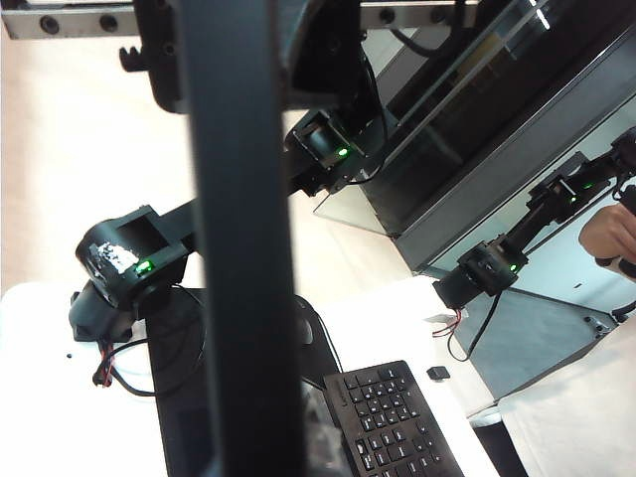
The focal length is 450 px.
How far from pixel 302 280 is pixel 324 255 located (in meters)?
0.346

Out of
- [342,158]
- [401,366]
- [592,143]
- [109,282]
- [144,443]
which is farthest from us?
[592,143]

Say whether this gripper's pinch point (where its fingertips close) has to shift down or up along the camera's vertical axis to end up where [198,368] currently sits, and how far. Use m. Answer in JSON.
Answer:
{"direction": "down", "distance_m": 0.101}

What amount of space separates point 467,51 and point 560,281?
98.57 inches

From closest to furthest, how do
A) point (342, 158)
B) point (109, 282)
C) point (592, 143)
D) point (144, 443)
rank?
point (109, 282) < point (144, 443) < point (342, 158) < point (592, 143)

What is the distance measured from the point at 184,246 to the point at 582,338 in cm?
504.0

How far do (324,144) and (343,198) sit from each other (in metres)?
2.664

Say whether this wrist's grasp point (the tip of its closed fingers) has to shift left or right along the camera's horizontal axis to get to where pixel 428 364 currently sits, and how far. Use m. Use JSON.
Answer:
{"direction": "right", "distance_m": 0.170}

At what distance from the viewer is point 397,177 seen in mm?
3354

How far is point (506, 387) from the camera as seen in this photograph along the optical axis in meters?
2.819

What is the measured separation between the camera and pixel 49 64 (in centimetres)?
191.3

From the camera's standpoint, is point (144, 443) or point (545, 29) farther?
point (545, 29)

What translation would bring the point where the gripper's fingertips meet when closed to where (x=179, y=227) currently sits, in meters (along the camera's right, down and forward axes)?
(-0.125, -0.050, 0.317)

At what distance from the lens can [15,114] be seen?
1592 millimetres

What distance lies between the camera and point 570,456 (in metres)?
0.747

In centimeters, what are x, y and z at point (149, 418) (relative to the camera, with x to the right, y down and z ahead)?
(-16.7, 16.9, 42.7)

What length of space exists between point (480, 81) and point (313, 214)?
57.11 inches

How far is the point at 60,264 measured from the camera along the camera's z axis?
4.276 ft

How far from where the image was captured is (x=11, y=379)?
37.3cm

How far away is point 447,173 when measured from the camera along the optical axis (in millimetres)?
3301

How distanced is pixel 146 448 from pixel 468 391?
7.964 feet

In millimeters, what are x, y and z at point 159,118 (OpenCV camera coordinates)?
(-805, -584, 2184)

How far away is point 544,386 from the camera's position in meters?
0.827

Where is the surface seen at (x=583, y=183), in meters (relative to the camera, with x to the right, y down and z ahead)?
(0.429, -0.094, 0.757)

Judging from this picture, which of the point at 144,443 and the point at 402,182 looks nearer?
the point at 144,443

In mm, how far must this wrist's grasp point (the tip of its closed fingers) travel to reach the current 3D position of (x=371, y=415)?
540
